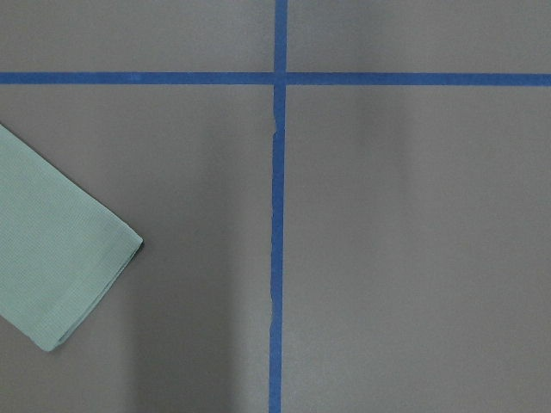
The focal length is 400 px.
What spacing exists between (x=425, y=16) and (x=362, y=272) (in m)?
0.22

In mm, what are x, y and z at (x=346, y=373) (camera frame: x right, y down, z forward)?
(58, 141, 333)

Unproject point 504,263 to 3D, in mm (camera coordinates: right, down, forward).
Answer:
(188, 48, 329)

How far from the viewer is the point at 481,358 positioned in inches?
12.99

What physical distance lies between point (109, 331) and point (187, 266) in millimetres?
86

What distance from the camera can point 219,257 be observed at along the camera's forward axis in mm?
334

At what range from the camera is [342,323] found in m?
0.33

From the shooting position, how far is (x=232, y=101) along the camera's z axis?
330 millimetres

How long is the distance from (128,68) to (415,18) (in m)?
0.24

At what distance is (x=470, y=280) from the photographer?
33.0cm

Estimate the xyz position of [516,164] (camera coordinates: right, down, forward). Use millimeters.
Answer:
(198, -33, 327)

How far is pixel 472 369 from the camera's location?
12.99 inches

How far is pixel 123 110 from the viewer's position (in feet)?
1.09

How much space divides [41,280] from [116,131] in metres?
0.14

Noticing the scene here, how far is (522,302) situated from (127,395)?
33.9 cm

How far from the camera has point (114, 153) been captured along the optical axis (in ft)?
1.09

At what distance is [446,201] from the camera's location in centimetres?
32.9

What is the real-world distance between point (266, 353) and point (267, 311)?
35mm
